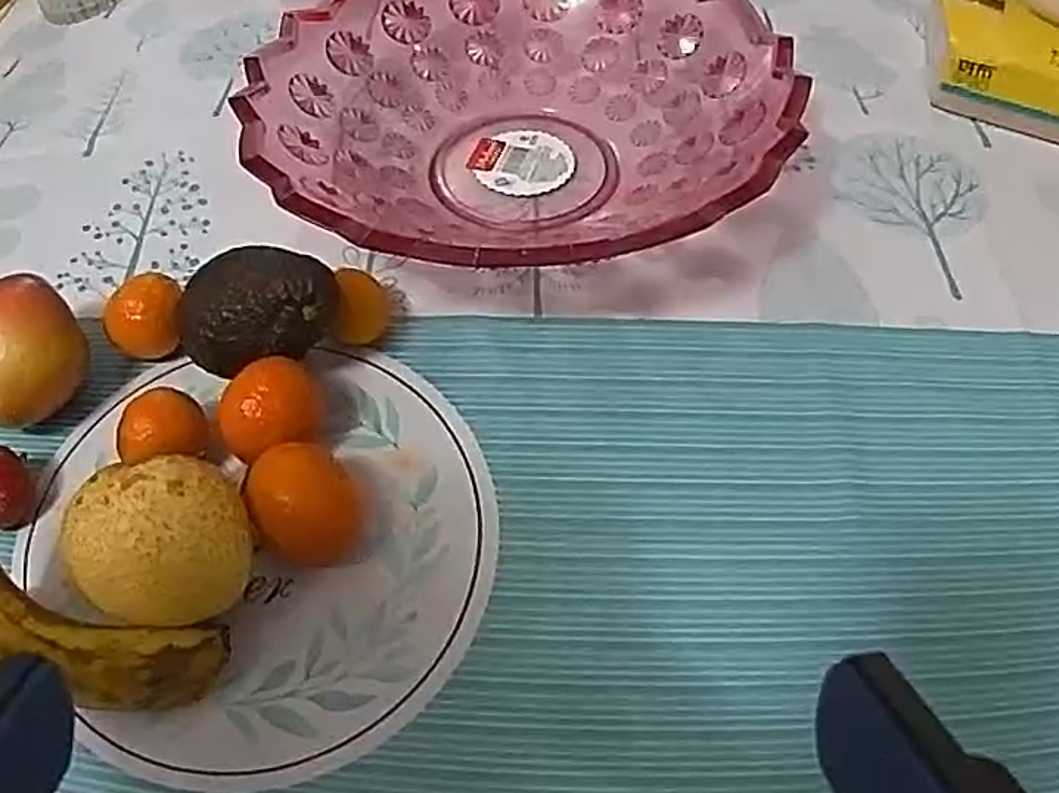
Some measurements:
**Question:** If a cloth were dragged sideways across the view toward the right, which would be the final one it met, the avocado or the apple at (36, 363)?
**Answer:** the avocado

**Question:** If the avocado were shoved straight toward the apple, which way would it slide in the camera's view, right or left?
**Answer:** left

